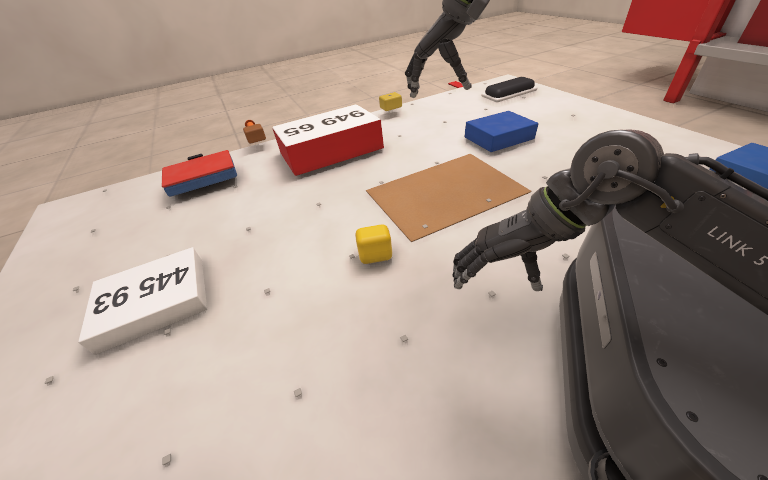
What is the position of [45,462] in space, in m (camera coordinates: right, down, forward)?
(-0.540, 0.355, 0.524)

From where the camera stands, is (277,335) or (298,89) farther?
(298,89)

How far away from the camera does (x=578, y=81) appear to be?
1620 mm

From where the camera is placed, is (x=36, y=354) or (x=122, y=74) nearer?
(x=36, y=354)

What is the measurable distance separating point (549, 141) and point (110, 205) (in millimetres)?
1513

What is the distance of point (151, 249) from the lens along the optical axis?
0.904 meters

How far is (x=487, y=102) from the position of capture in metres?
1.471

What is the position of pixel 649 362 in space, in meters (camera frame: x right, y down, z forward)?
(0.252, 0.116, 0.312)

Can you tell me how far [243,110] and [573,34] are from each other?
227.7 centimetres

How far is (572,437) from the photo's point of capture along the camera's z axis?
44.0cm

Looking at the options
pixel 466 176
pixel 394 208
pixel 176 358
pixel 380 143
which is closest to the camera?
pixel 176 358

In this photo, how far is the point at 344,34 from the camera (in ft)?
8.449

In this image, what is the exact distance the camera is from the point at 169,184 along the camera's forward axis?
102.8 centimetres

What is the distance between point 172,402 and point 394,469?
1.324ft

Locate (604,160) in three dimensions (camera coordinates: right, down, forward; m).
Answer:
(0.198, -0.071, 0.295)

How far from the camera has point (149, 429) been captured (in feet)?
1.798

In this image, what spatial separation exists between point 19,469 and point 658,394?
0.881 meters

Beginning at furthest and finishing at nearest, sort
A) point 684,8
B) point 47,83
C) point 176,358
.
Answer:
1. point 47,83
2. point 684,8
3. point 176,358

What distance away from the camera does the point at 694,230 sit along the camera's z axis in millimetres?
272

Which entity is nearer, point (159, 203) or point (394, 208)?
point (394, 208)

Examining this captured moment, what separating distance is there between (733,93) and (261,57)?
103.97 inches

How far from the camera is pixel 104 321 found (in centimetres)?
66.4

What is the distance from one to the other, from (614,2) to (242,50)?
8.899 feet
